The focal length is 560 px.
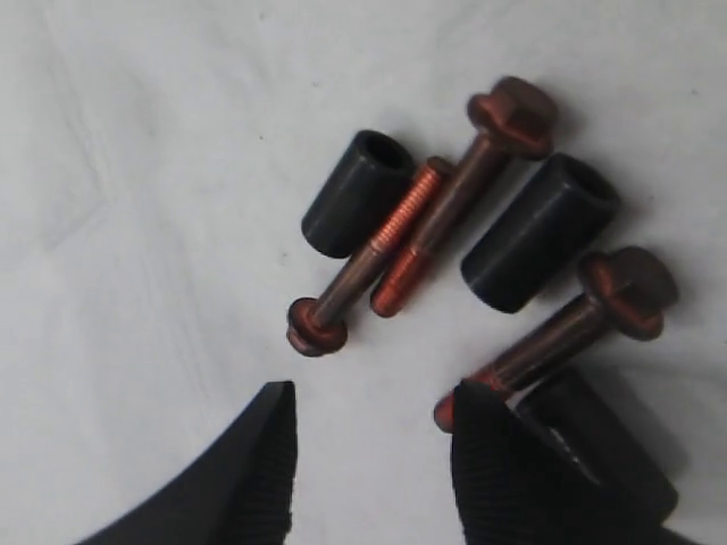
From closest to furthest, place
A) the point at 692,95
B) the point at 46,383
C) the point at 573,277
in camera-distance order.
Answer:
1. the point at 692,95
2. the point at 573,277
3. the point at 46,383

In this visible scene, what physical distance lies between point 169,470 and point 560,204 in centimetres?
21.9

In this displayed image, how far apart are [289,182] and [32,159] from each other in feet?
0.532

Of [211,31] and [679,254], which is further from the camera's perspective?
[211,31]

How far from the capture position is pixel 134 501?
0.281m

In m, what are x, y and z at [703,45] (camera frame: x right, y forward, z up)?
(0.061, 0.104, 0.037)

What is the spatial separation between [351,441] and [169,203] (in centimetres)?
10.8

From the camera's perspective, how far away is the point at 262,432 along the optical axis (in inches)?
3.68

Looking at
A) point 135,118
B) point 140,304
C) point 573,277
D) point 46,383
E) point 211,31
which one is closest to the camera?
point 573,277

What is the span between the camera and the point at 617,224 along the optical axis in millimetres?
121

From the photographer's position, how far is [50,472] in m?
0.339

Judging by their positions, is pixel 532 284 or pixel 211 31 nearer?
pixel 532 284

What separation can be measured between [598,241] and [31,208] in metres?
0.263

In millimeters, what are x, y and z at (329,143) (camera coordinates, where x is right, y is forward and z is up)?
(-12, 160, 30)

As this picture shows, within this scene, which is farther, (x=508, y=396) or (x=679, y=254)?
(x=508, y=396)

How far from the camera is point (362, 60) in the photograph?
147 millimetres

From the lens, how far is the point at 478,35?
128 mm

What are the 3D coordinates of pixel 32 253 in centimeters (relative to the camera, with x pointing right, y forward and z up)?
(-17.2, 28.6, -0.2)

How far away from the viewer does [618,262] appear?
112mm

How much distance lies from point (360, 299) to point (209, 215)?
0.067 m

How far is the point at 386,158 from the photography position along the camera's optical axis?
0.141 metres

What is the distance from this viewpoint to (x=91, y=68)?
8.57 inches

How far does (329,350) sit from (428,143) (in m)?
0.067
